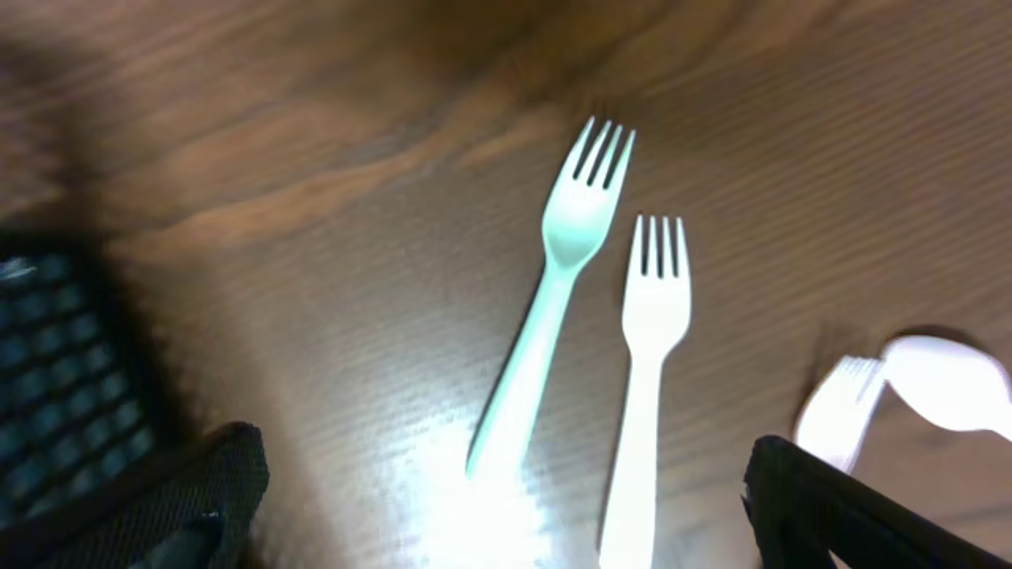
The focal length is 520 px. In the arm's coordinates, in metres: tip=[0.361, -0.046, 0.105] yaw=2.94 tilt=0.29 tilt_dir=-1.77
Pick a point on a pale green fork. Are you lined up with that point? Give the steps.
Pale green fork: pixel (552, 301)
Spot straight below the gripper: (502, 330)
Gap right in the picture ≈ 0.020 m
Gap up in the picture ≈ 0.013 m
Picture right, in the arm's axes = (cos(yaw), sin(yaw)) = (cos(2.94), sin(2.94)) = (-0.980, 0.200)
Picture up, in the arm's axes = (-sin(yaw), cos(yaw)) = (-0.200, -0.980)
Move = gap right × picture right + gap up × picture up = 0.020 × (-0.980, 0.200) + 0.013 × (-0.200, -0.980) = (-0.022, -0.009) m
New position = tip + move = (0.361, -0.046) + (-0.022, -0.009) = (0.339, -0.055) m
Length of the move = √((-0.022)² + (-0.009)²) = 0.024 m
Lined up (within 0.02 m)? 0.024 ≥ 0.02, so no
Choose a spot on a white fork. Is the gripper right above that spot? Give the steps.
White fork: pixel (642, 380)
Spot straight below the gripper: (502, 330)
Gap right in the picture ≈ 0.057 m
Gap up in the picture ≈ -0.020 m
Picture right, in the arm's axes = (cos(yaw), sin(yaw)) = (cos(2.94), sin(2.94)) = (-0.980, 0.200)
Picture up, in the arm's axes = (-sin(yaw), cos(yaw)) = (-0.200, -0.980)
Move = gap right × picture right + gap up × picture up = 0.057 × (-0.980, 0.200) + (-0.020) × (-0.200, -0.980) = (-0.052, 0.031) m
New position = tip + move = (0.361, -0.046) + (-0.052, 0.031) = (0.309, -0.015) m
Length of the move = √((-0.052)² + 0.031²) = 0.061 m
Lined up (within 0.02 m)? 0.061 ≥ 0.02, so no
